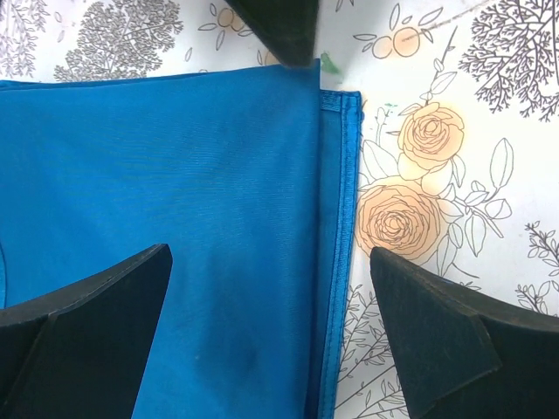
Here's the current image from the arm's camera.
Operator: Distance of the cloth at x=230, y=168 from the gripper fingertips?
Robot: ~5.3 cm.
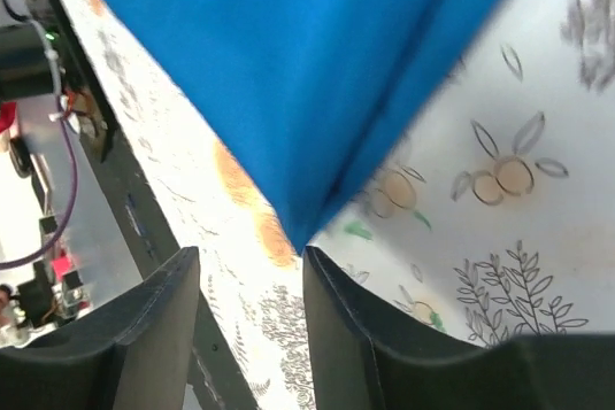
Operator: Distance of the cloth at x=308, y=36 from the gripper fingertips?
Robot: ~7.4 cm.
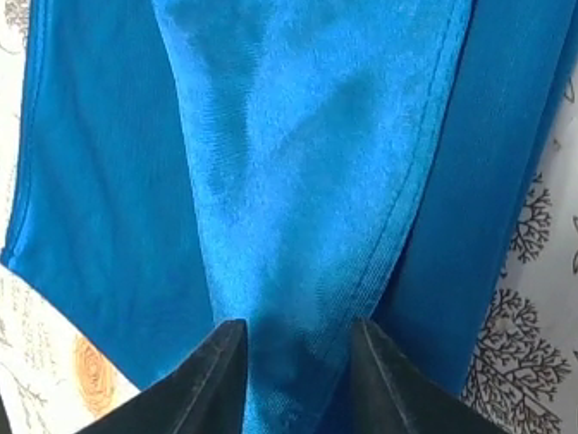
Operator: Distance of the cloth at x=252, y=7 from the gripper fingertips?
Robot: ~9.0 cm.
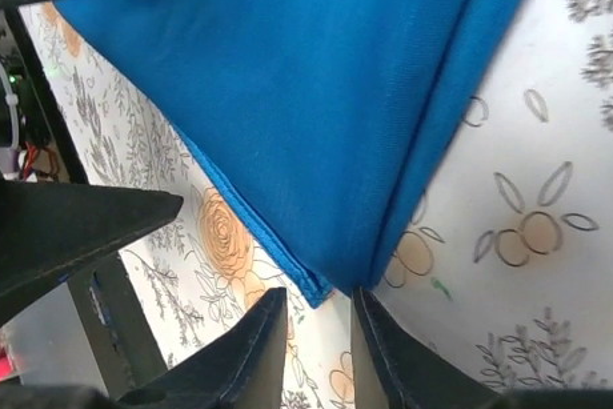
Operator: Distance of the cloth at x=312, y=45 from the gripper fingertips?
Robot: ~7.1 cm.
